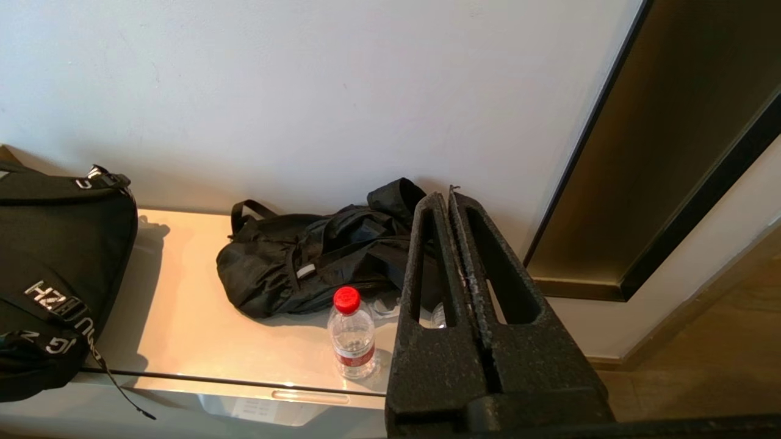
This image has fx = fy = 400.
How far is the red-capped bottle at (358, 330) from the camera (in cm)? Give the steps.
Physical span ~ 6.0 cm
Endpoints: (331, 337), (374, 327)
Span in pixels = sqrt((374 - 331)**2 + (337 - 327)**2) = 44 px
Distance from the camera = focal length * physical span / span in pixels = 400 * 6.0 / 44 = 54.5 cm
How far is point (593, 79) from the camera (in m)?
0.572
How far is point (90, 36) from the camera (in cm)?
59.6
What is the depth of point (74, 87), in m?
0.669
